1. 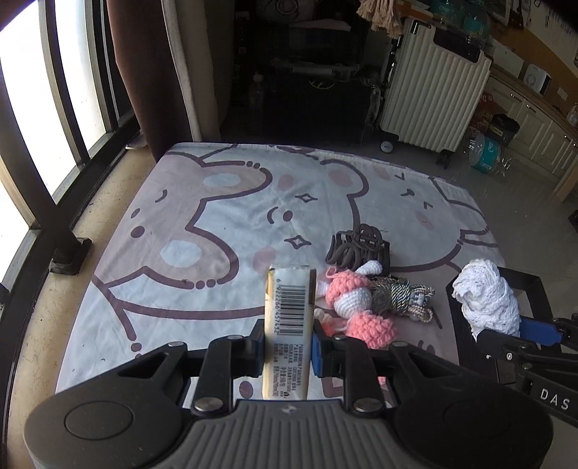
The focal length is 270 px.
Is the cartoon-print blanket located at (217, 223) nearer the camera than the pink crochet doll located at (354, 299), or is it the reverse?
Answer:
the pink crochet doll
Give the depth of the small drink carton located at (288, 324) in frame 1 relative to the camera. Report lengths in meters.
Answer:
approx. 0.127 m
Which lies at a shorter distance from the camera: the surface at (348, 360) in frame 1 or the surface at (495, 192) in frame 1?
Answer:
the surface at (348, 360) in frame 1
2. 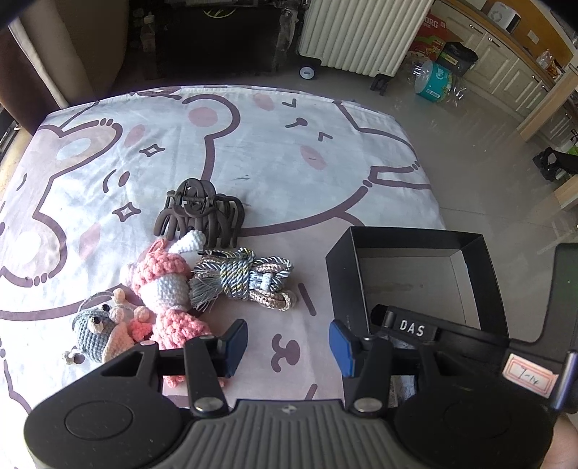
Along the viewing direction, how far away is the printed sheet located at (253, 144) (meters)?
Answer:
approx. 0.338 m
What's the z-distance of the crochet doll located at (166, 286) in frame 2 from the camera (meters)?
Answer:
approx. 0.202 m
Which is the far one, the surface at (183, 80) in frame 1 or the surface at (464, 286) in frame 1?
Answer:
the surface at (183, 80) in frame 1
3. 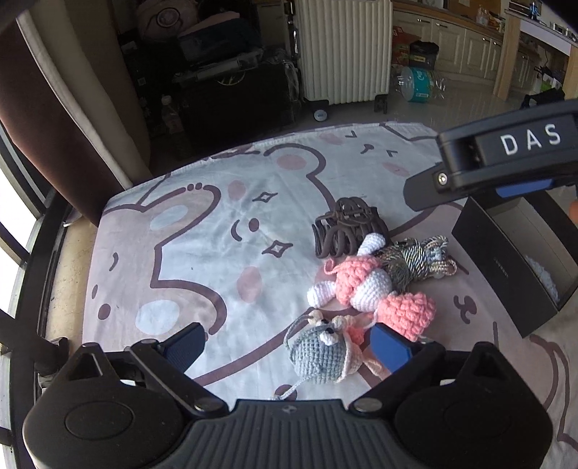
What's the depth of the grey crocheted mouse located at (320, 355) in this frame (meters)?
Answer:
approx. 0.201 m
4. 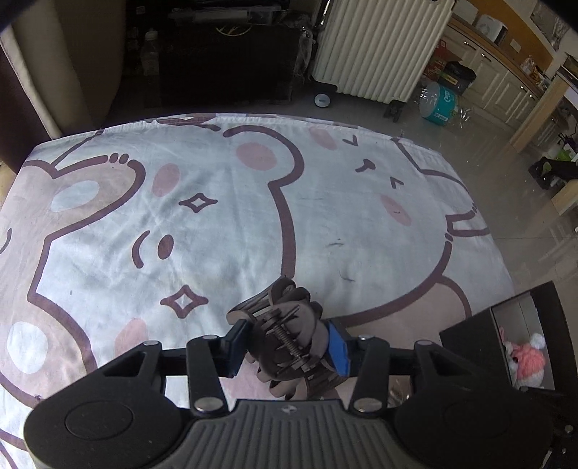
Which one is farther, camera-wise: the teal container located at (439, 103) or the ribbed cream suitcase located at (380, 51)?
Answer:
the teal container
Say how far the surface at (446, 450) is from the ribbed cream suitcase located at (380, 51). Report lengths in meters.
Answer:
approx. 0.857 m
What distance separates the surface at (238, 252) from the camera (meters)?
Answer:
approx. 0.228 m
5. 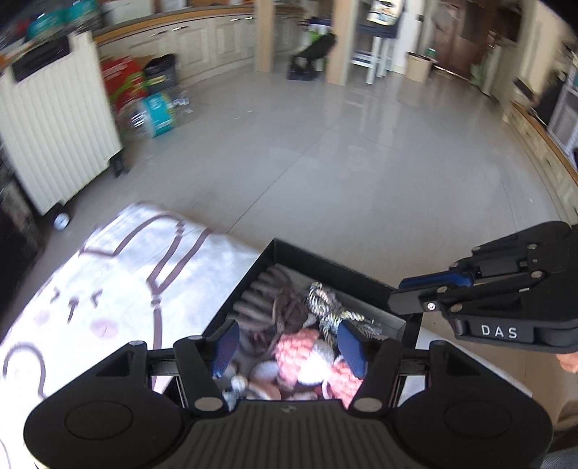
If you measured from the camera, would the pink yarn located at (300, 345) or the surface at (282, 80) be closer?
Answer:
the pink yarn located at (300, 345)
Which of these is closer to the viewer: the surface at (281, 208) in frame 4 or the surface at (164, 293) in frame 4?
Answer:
the surface at (164, 293) in frame 4
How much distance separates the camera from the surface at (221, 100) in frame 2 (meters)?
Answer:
approx. 0.358 m
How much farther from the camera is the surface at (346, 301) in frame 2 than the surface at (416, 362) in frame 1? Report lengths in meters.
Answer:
0.156 m
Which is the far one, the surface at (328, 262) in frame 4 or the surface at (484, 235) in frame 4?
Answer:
the surface at (484, 235) in frame 4
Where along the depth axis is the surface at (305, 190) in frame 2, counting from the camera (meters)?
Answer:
approx. 0.322 m
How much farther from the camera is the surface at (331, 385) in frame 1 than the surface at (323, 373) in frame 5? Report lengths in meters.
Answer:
0.050 m
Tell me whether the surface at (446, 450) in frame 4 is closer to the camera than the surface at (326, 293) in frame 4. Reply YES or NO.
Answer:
YES
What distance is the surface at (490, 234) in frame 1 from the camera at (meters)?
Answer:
approx. 0.462 m
